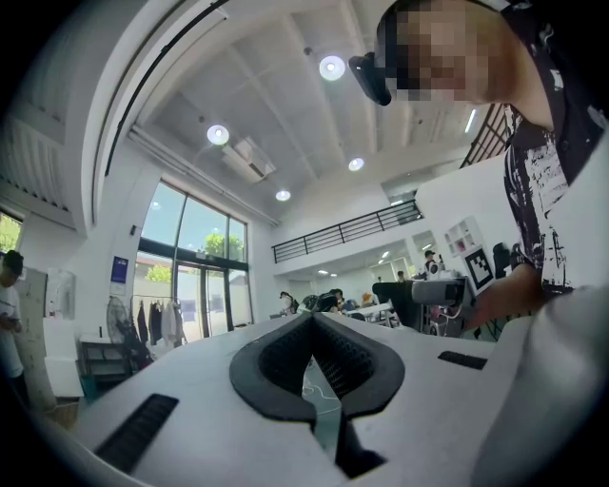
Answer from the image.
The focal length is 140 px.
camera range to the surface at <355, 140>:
4.93 m
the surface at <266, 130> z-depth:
3.90 m
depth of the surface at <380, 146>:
5.34 m
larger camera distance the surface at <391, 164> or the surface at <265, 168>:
the surface at <391, 164>
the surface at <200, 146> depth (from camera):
3.39 m
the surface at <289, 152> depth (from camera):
4.93 m
